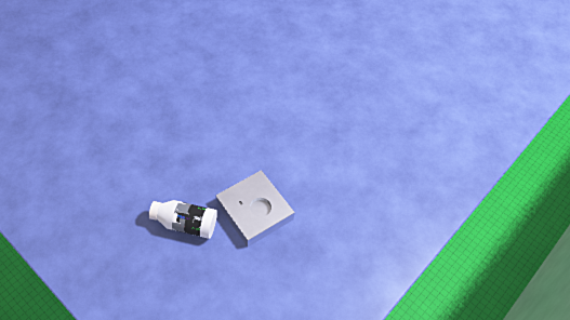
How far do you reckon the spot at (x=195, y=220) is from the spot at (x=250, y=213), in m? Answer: 0.095
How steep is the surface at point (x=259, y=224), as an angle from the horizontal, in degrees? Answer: 1
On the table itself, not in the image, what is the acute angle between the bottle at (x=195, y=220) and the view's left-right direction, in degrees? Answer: 12
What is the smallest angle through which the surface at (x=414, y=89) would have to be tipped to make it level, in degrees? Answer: 0
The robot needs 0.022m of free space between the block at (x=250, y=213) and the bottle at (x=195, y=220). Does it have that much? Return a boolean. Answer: False
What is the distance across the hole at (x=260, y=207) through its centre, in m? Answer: 0.037
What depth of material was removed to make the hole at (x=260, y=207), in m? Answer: 0.010
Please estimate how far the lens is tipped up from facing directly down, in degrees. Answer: 34
